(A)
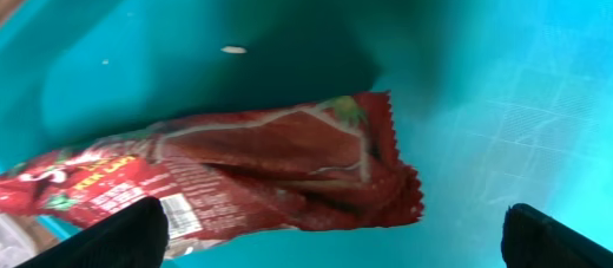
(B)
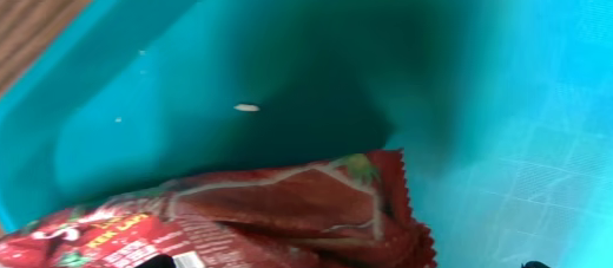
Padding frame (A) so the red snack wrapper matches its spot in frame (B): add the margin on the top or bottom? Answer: top
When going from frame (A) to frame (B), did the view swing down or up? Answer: up
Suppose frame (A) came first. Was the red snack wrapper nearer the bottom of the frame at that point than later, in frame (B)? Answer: no
